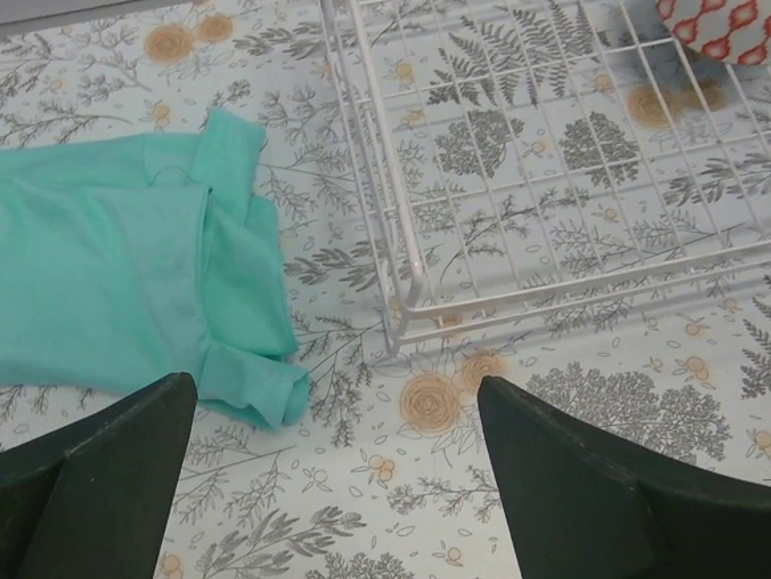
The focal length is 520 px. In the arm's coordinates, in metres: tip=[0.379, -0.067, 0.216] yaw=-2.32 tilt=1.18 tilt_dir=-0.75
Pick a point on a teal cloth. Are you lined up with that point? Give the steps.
Teal cloth: pixel (109, 265)
Spot straight below the gripper: (343, 443)
Gap right in the image ≈ -0.159 m
Gap up in the image ≈ 0.115 m
Image right, in the arm's axes = (cos(yaw), sin(yaw)) = (cos(-2.32), sin(-2.32)) = (-0.681, -0.732)
Image up, in the arm's axes = (-sin(yaw), cos(yaw)) = (0.732, -0.681)
Move = gap right · image right + gap up · image up = -0.159 · (-0.681, -0.732) + 0.115 · (0.732, -0.681) = (0.192, 0.038) m
Target = tip + move = (0.379, -0.067) + (0.192, 0.038) = (0.571, -0.029) m
Length of the move = √(0.192² + 0.038²) = 0.196 m
Lined up (within 0.02 m)? 0.196 ≥ 0.02, so no
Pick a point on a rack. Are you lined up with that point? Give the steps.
Rack: pixel (556, 165)
Spot straight below the gripper: (343, 443)
Gap right in the image ≈ 0.158 m
Gap up in the image ≈ 0.200 m
Image right, in the arm's axes = (cos(yaw), sin(yaw)) = (cos(-2.32), sin(-2.32)) = (-0.681, -0.732)
Image up, in the arm's axes = (-sin(yaw), cos(yaw)) = (0.732, -0.681)
Move = gap right · image right + gap up · image up = 0.158 · (-0.681, -0.732) + 0.200 · (0.732, -0.681) = (0.039, -0.252) m
Target = tip + move = (0.379, -0.067) + (0.039, -0.252) = (0.418, -0.319) m
Length of the move = √(0.039² + (-0.252)²) = 0.255 m
Lined up (within 0.02 m)? 0.255 ≥ 0.02, so no
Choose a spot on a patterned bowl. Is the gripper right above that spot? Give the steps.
Patterned bowl: pixel (733, 32)
Spot straight below the gripper: (343, 443)
Gap right in the image ≈ 0.254 m
Gap up in the image ≈ 0.255 m
Image right, in the arm's axes = (cos(yaw), sin(yaw)) = (cos(-2.32), sin(-2.32)) = (-0.681, -0.732)
Image up, in the arm's axes = (-sin(yaw), cos(yaw)) = (0.732, -0.681)
Move = gap right · image right + gap up · image up = 0.254 · (-0.681, -0.732) + 0.255 · (0.732, -0.681) = (0.014, -0.360) m
Target = tip + move = (0.379, -0.067) + (0.014, -0.360) = (0.393, -0.427) m
Length of the move = √(0.014² + (-0.360)²) = 0.360 m
Lined up (within 0.02 m)? 0.360 ≥ 0.02, so no
